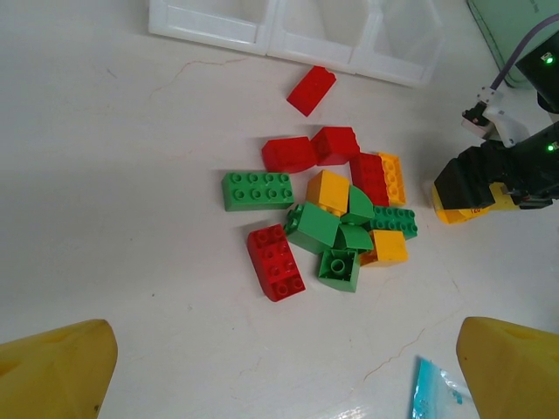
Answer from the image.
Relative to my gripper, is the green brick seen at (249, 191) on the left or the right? Left
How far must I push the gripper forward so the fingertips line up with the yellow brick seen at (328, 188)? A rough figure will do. About 24 cm
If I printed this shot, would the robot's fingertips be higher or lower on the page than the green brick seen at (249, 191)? Lower
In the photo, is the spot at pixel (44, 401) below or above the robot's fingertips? Below
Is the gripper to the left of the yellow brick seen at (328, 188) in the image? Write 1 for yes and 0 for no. 1
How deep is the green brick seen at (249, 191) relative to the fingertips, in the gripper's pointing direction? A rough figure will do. About 22 cm
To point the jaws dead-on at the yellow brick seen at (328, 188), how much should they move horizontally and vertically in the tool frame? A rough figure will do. Right 4 cm / down 5 cm
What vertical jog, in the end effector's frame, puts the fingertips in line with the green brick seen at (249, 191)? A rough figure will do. Down 5 cm
